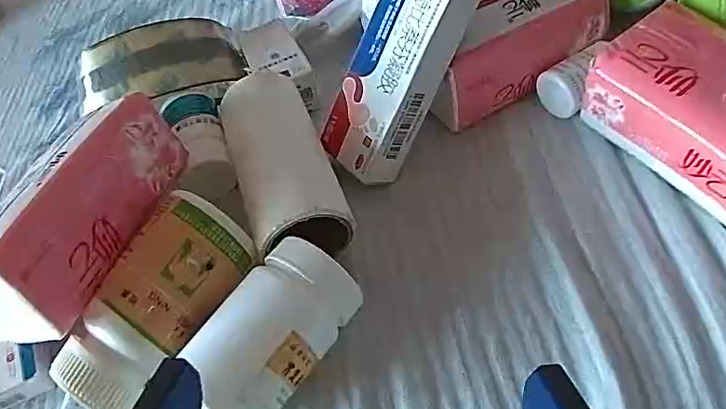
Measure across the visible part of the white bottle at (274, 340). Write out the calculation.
Real size ≈ 4.3 cm
Edge pixels: (227, 299), (310, 371)
Size in pixels = √((310 − 227)² + (371 − 299)²) = 110 px
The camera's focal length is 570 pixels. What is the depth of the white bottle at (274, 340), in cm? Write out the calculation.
Distance = focal length × real size ÷ size in pixels = 570 × 4.3 ÷ 110 = 22.3 cm
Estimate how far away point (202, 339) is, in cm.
21.2
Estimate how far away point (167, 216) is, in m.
0.238
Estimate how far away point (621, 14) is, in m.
0.324
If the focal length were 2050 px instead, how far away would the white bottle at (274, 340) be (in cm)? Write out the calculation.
Distance = focal length × real size ÷ size in pixels = 2050 × 4.3 ÷ 110 = 80.1 cm
